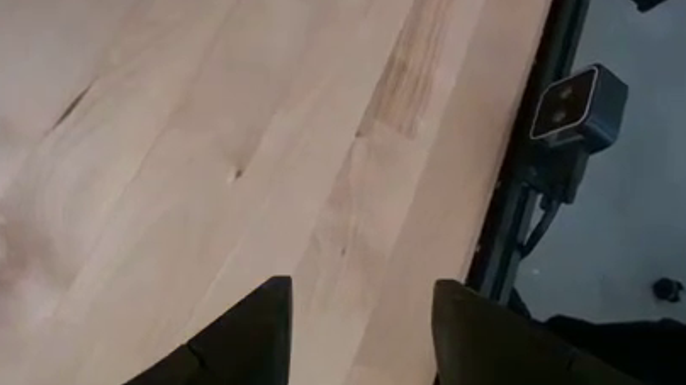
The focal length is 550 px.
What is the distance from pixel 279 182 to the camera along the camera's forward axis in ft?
0.980

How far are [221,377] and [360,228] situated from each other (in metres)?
0.248

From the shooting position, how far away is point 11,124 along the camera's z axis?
0.253 metres

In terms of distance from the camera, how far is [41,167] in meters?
0.254

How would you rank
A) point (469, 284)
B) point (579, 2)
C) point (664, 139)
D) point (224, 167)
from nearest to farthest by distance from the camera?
1. point (224, 167)
2. point (469, 284)
3. point (579, 2)
4. point (664, 139)

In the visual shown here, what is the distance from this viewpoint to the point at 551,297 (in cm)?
138.8

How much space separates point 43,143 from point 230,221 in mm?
98

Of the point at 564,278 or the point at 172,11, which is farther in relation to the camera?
the point at 564,278

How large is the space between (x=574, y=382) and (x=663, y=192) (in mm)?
1819

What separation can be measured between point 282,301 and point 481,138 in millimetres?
291

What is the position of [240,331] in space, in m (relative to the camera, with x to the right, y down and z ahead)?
(-0.015, 0.020, 0.079)

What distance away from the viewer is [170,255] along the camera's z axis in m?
0.266

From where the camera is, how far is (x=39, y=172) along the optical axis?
253 millimetres

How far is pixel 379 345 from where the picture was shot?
29.8 cm

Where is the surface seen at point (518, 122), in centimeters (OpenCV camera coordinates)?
(11.7, -4.6, 37.7)

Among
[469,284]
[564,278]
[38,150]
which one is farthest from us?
[564,278]

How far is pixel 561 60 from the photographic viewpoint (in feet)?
1.316

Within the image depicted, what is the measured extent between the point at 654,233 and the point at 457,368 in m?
1.730

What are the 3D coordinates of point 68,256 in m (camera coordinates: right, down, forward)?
(-0.128, 0.030, 0.248)

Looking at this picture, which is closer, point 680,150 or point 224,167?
point 224,167

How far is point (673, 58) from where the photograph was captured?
6.022 ft

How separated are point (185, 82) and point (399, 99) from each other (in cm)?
13.0

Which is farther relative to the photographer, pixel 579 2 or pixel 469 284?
pixel 579 2
